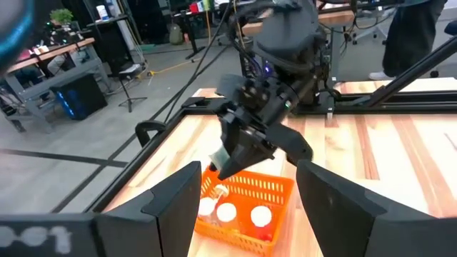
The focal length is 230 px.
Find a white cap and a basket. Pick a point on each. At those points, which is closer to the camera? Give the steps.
White cap: pixel (260, 213), depth: about 30.1 cm
Basket: pixel (258, 189), depth: about 38.5 cm
Depths: 30.1 < 38.5
Closer: white cap
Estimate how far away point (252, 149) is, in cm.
30.1
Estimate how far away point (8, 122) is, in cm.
343.3
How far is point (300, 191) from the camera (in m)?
0.102
